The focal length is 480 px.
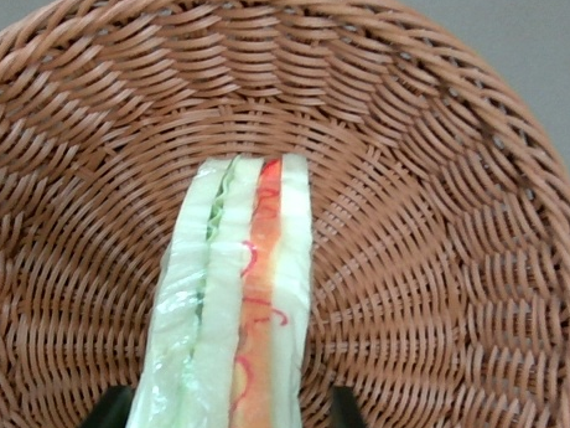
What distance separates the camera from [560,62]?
244 mm

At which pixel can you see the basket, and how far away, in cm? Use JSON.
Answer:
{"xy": [19, 195], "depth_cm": 20.9}

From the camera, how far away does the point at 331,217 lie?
22.7cm

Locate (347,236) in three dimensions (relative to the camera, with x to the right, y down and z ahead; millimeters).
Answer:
(29, 11, 227)

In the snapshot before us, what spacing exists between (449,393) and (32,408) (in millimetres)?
201

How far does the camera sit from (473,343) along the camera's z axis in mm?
227

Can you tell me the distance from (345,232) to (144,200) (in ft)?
0.312

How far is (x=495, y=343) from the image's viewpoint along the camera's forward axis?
0.716 ft

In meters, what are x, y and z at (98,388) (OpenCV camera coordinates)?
(-0.089, 0.084, 0.221)

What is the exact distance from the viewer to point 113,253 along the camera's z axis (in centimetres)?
22.3

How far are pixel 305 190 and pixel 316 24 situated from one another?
62mm

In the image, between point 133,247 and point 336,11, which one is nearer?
point 336,11

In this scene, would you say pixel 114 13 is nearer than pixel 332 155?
Yes

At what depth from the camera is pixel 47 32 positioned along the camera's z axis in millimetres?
175

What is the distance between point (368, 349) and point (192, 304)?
4.49 inches

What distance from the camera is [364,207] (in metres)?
0.227

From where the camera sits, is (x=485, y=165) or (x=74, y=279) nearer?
(x=485, y=165)

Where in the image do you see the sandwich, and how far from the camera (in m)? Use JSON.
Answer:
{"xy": [242, 318], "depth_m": 0.144}

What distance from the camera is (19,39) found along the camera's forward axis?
0.173m
